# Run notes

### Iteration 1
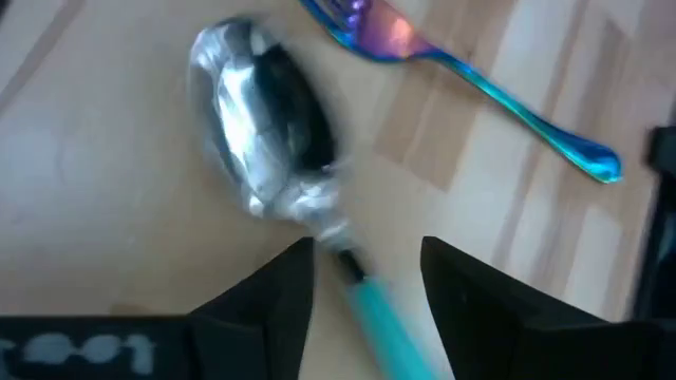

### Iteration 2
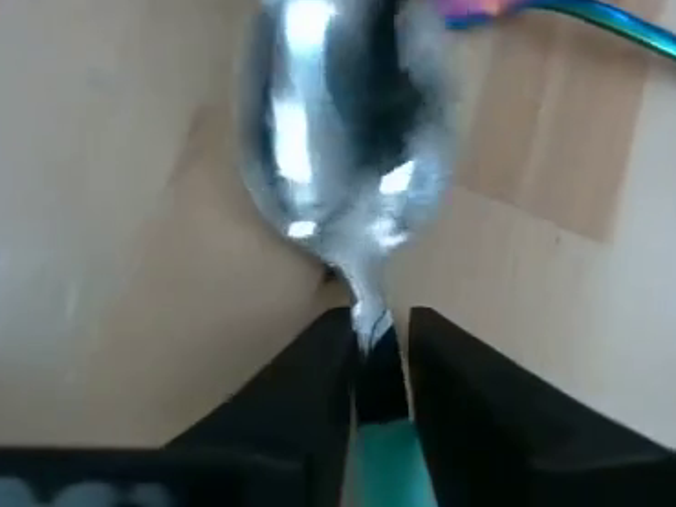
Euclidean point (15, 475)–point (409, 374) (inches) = 3
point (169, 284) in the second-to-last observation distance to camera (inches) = 4
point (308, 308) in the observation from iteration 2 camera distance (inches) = 4
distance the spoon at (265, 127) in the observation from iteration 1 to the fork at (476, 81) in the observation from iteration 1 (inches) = 4
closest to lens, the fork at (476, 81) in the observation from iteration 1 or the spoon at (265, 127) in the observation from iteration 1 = spoon
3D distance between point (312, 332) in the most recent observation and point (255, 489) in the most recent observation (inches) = 2
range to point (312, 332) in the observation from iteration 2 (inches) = 4
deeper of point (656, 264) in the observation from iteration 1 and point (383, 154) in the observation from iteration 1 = point (656, 264) in the observation from iteration 1
